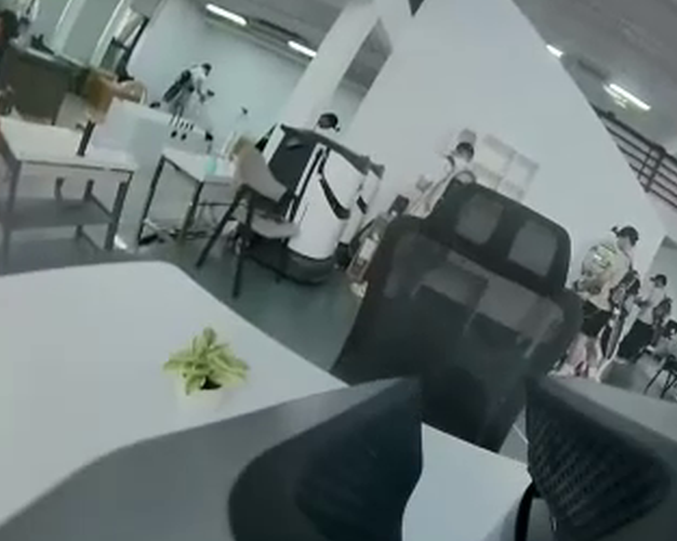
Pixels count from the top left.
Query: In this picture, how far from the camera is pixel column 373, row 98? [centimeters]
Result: about 347.8cm
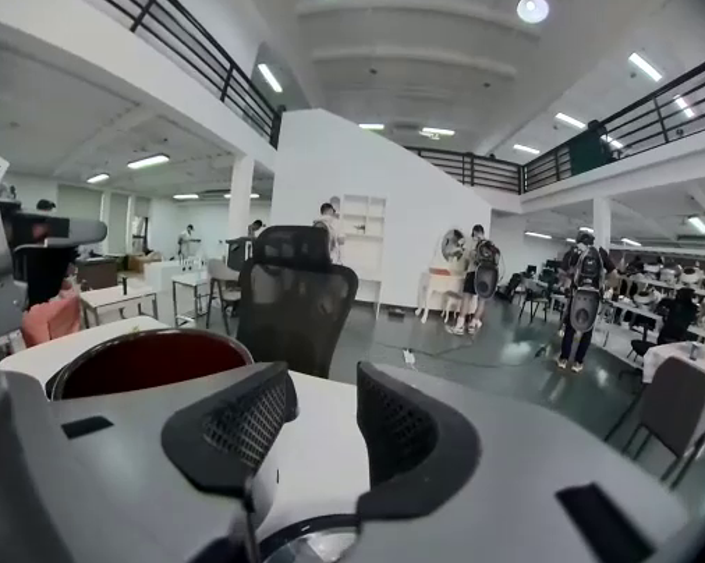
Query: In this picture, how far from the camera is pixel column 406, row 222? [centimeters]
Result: about 345.4cm
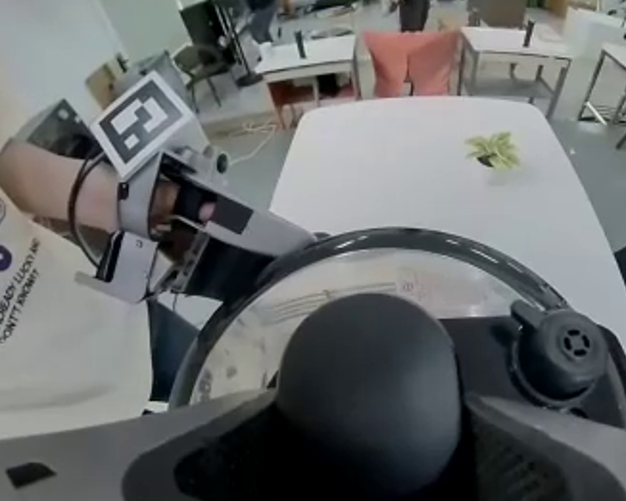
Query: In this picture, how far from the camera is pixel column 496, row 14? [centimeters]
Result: about 291.9cm
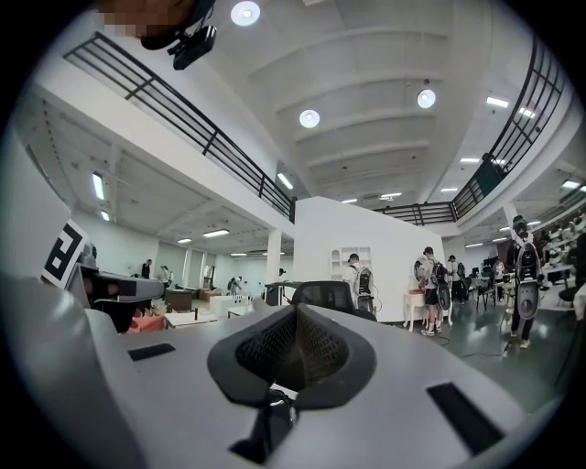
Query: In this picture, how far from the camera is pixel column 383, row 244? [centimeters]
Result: about 307.9cm
